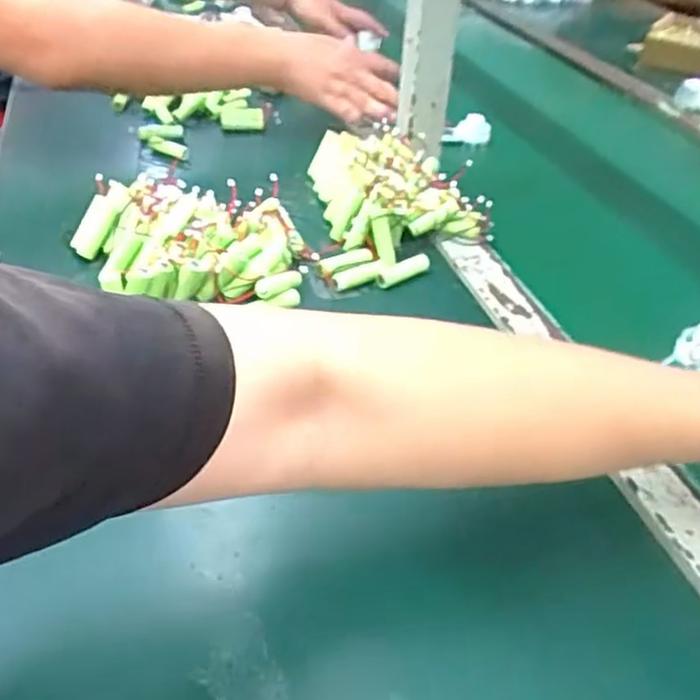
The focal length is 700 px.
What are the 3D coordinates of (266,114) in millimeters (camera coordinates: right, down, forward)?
(-104, -293, 868)

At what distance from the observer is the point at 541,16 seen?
61.87 inches

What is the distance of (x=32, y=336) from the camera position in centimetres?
21.3

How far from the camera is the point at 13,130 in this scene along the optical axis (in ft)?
2.716

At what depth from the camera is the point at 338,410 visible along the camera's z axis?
303 millimetres

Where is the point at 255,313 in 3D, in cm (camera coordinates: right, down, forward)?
(-4.1, -1.6, 29.9)

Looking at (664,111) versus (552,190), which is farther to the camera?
(664,111)

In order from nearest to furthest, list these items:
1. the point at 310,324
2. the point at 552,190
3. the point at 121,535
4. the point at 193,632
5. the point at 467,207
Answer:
1. the point at 310,324
2. the point at 193,632
3. the point at 121,535
4. the point at 467,207
5. the point at 552,190

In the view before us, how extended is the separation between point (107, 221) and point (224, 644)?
376 mm

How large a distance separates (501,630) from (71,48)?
66.0cm

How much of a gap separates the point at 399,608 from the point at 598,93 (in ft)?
3.291

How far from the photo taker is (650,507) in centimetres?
41.8

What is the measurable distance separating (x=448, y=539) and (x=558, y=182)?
0.586 m

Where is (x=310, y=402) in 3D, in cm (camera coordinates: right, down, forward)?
(-1.7, 2.3, 29.6)

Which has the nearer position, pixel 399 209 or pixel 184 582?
pixel 184 582

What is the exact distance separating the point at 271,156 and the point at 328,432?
0.552m

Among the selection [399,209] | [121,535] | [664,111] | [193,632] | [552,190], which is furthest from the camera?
[664,111]

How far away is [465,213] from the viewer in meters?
0.657

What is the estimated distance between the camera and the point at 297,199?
2.292 feet

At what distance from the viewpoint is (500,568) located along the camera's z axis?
39.7 cm

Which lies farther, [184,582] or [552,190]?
[552,190]

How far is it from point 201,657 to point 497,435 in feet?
0.574

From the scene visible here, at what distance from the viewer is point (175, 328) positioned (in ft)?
0.837
